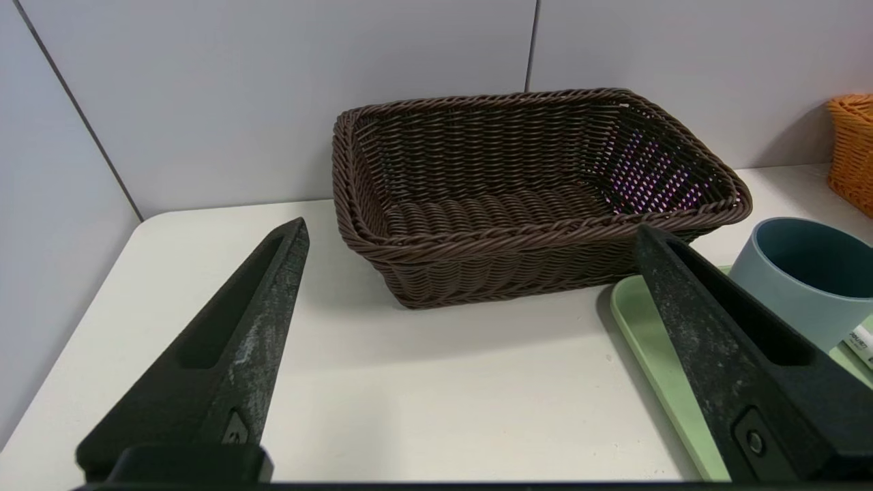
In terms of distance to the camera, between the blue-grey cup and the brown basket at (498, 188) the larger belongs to the brown basket.
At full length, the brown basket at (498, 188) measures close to thirty centimetres.
